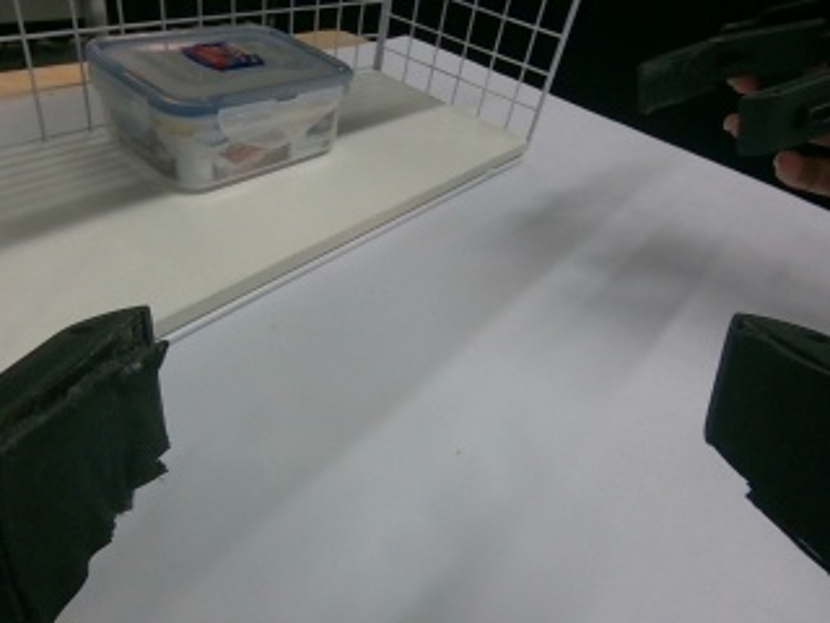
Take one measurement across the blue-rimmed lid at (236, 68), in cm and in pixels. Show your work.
Real size ≈ 12.2 cm
Edges: (119, 79), (334, 59)
Apparent size = √((334 - 119)² + (79 - 59)²) = 216 px
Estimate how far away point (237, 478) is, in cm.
19.1
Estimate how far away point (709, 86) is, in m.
0.288
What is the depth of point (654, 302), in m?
0.317
